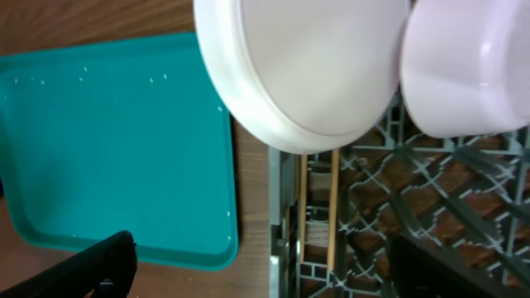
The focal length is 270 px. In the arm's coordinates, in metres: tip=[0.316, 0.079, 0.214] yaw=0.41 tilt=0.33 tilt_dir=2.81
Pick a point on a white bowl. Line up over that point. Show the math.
White bowl: at (466, 57)
Spot straight below the gripper: (312, 140)
Offset right in the picture ~ 0.094 m
Offset up in the picture ~ 0.074 m
Picture right, in the arm's axes = (cos(yaw), sin(yaw)) = (cos(0.41), sin(0.41)) = (0.917, 0.399)
Picture up, in the arm's axes = (-sin(yaw), cos(yaw)) = (-0.399, 0.917)
Move = offset right * picture right + offset up * picture up = 0.094 * (0.917, 0.399) + 0.074 * (-0.399, 0.917) = (0.057, 0.105) m
Goal = tip + move = (0.316, 0.079) + (0.057, 0.105) = (0.373, 0.184) m
Distance to move = sqrt(0.057**2 + 0.105**2) = 0.119 m
Already lined up (within 0.02 m)? 0.119 >= 0.02, so no
